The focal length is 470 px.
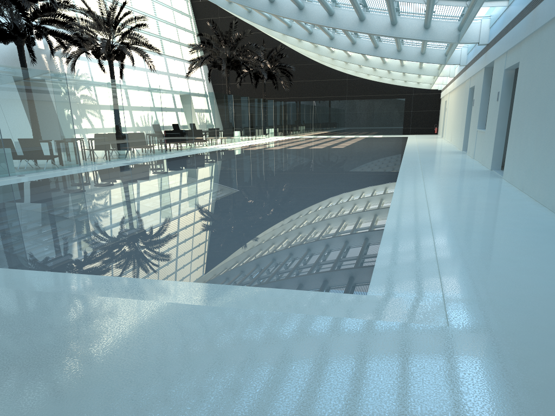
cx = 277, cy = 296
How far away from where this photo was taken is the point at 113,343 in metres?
2.83

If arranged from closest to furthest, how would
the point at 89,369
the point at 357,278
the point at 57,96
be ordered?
the point at 89,369 < the point at 357,278 < the point at 57,96

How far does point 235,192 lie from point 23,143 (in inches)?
281

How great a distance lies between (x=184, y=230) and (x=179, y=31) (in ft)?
118

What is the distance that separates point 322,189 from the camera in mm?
9230

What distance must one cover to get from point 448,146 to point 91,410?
22500 millimetres

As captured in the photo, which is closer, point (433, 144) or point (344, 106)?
point (433, 144)

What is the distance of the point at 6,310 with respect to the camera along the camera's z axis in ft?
11.1

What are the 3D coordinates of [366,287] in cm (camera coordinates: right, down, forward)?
(72, -6, 383)

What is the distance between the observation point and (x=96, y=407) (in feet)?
7.21

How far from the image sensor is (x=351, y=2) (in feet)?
39.5

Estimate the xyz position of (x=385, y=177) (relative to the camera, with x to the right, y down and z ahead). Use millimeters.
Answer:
(2497, -2726, 10914)

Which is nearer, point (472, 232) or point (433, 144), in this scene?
point (472, 232)

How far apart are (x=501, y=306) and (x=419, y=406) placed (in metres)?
1.50

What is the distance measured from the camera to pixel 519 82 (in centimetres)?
920

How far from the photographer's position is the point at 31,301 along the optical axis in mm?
3523

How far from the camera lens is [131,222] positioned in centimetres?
651

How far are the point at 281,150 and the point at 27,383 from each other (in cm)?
2066

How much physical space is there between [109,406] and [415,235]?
13.7 feet

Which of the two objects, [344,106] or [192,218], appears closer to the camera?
[192,218]

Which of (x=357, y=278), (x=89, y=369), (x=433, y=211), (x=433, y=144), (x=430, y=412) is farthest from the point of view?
(x=433, y=144)

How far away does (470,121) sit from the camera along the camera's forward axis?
18005 millimetres

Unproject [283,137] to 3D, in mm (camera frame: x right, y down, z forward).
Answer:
(490, -12483, 37176)
